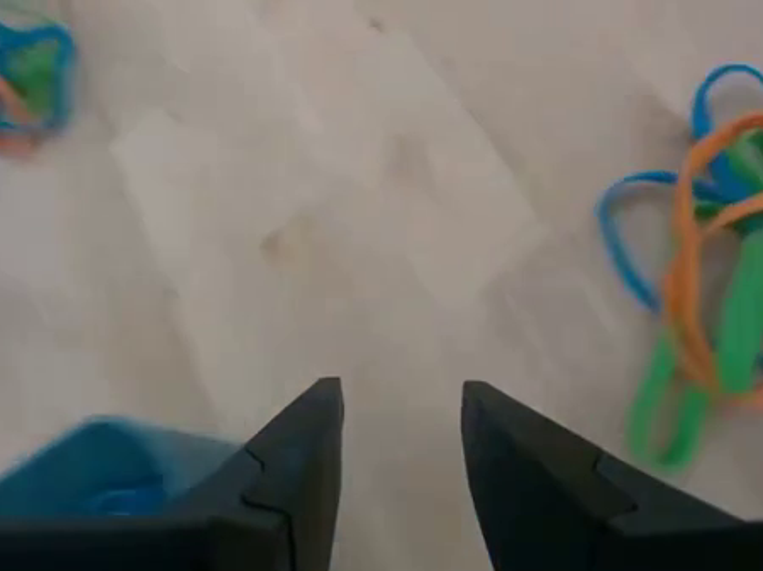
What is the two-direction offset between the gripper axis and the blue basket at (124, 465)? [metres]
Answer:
left: 0.09 m, then down: 0.06 m
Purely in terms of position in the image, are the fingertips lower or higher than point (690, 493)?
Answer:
higher
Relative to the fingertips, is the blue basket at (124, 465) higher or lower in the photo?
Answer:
lower
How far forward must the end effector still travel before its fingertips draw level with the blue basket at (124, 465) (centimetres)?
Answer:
6 cm
